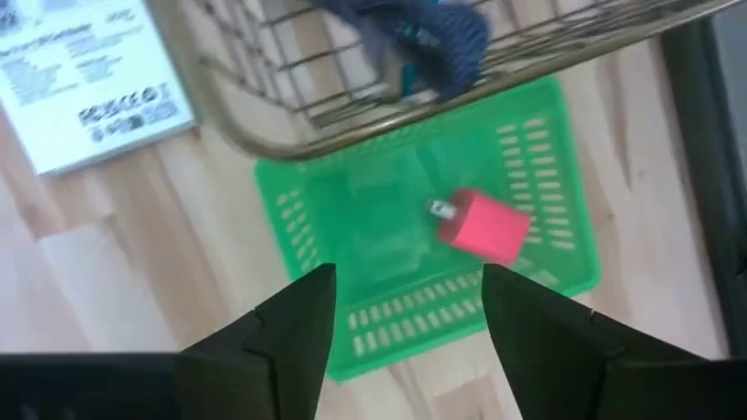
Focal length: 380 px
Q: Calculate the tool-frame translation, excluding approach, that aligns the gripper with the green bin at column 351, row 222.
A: left: 1.0 inches, down: 1.1 inches
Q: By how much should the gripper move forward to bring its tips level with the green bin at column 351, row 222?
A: ~4.4 inches
